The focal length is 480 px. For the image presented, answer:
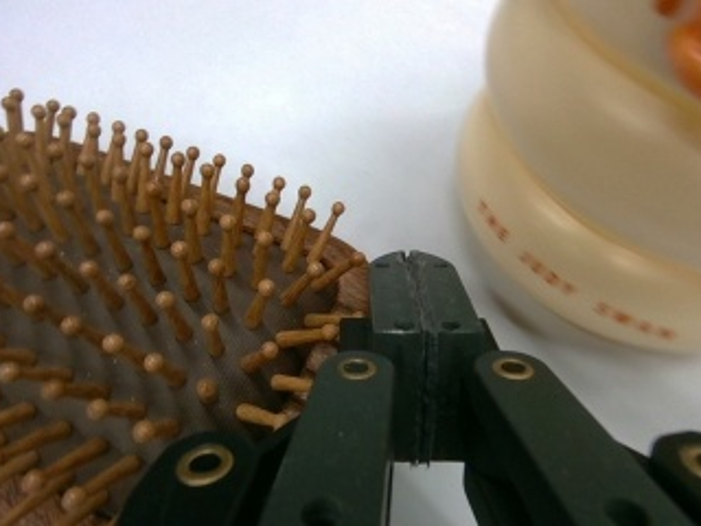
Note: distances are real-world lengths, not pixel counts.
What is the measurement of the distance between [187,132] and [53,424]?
0.344 feet

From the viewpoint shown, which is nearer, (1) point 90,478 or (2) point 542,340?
(1) point 90,478

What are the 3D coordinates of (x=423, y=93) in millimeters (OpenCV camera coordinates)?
(27, -63, 176)

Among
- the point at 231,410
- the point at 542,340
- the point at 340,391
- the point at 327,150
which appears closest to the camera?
the point at 340,391

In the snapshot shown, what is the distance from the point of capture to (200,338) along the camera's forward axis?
0.314 feet

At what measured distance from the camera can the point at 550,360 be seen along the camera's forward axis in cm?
12.0

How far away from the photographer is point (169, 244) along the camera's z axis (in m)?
0.103

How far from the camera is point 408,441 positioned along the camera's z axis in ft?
0.247

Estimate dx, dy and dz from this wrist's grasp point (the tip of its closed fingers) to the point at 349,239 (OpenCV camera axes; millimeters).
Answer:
(-13, -13, 27)

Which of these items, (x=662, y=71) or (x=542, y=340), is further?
(x=542, y=340)

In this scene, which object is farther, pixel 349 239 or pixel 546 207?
pixel 349 239

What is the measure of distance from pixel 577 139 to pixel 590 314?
44mm

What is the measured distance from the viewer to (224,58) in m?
0.184

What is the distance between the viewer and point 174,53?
0.604 ft

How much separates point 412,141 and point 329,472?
131 mm

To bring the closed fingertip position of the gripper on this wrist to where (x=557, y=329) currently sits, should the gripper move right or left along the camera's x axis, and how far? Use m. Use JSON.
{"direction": "right", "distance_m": 0.042}

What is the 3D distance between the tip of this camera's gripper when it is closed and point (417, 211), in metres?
0.041

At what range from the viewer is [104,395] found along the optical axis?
0.086 m

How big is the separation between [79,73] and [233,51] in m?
0.056

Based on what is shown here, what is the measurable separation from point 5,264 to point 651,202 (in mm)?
126

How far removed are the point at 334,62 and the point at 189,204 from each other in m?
0.111

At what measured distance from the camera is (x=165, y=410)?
88 mm

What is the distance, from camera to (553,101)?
9.0cm

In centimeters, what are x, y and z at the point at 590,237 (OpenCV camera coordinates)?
(5.2, -0.5, 10.1)

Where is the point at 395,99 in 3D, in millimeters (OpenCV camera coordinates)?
(17, -60, 173)

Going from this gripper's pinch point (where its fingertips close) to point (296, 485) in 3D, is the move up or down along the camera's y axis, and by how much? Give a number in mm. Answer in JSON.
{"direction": "down", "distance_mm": 16}

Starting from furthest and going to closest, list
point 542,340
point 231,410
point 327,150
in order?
1. point 327,150
2. point 542,340
3. point 231,410
